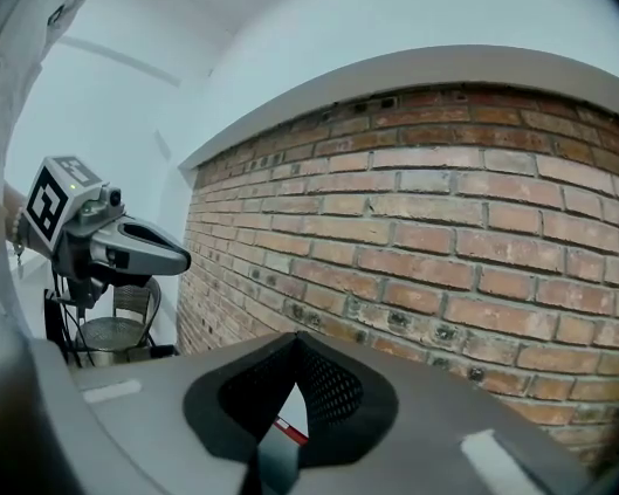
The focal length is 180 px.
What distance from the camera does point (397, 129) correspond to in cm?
35.8

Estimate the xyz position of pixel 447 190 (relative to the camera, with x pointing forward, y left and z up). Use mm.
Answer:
(294, -275, 114)

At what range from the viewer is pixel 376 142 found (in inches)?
15.26

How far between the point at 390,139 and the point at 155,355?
1828 millimetres

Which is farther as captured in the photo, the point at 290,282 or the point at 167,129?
the point at 167,129

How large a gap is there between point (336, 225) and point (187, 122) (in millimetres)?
1367

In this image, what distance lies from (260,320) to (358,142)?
1.979ft

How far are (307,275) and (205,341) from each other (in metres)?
0.739

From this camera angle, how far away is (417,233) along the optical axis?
1.062 ft

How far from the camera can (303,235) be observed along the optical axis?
0.485 meters

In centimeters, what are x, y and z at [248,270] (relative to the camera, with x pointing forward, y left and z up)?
(60.2, 21.7, -8.4)

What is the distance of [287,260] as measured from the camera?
505mm

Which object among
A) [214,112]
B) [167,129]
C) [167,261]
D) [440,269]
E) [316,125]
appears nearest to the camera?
[167,261]

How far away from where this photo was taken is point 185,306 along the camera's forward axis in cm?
95.4

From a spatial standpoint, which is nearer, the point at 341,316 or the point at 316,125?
the point at 341,316

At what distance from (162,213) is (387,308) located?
4.473 feet

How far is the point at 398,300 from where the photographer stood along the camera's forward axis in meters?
0.329

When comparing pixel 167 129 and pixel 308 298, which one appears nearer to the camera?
pixel 308 298

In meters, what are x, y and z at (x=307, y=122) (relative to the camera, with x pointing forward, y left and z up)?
(0.525, 0.004, 0.423)

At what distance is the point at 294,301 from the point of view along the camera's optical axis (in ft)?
1.554

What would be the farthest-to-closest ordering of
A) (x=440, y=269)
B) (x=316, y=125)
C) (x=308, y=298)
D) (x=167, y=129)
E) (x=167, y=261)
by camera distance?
(x=167, y=129) > (x=316, y=125) > (x=308, y=298) > (x=440, y=269) > (x=167, y=261)

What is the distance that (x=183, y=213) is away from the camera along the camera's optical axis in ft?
3.484

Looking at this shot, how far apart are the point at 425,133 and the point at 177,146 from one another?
1.427 meters
